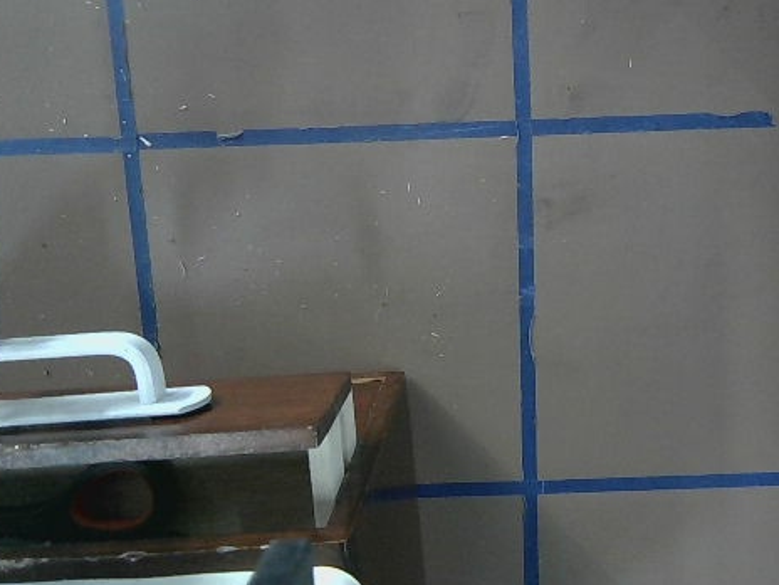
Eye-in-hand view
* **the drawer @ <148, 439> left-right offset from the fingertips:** left: 16.8 cm
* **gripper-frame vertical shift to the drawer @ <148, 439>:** down: 3.8 cm
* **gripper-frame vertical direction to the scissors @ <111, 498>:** down
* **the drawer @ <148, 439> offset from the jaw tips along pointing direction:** 18.8 cm
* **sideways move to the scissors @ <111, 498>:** left: 19.4 cm
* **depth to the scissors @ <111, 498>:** 37.3 cm
